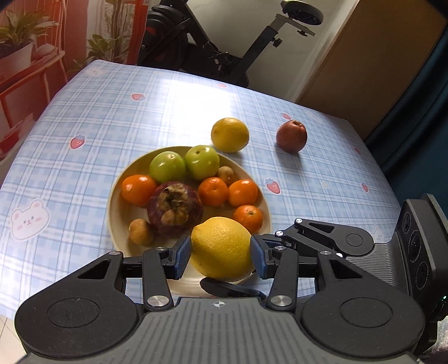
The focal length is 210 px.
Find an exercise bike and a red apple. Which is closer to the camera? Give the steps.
Exercise bike: pixel (165, 48), depth ≈ 88.5 cm
Red apple: pixel (291, 134), depth ≈ 33.0 cm
Compare the depths: 33.0 < 88.5
Closer: red apple
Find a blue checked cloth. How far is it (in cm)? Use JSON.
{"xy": [125, 111], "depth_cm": 29.8}
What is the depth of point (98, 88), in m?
0.315
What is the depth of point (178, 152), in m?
0.253
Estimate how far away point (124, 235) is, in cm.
19.1
